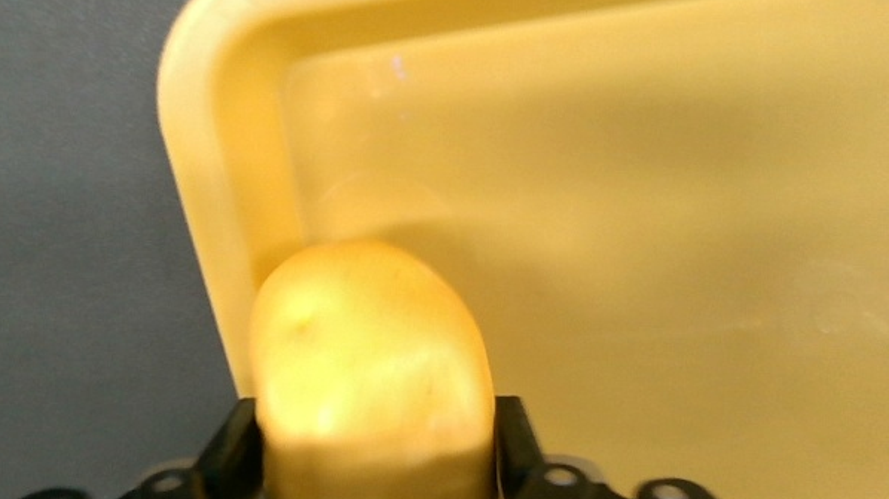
what's the in-plane offset to the potato at (370, 343) from the tool tip's line
Write absent for anything that's not in the picture.
=> 0.0 centimeters to the left, 4.0 centimeters up.
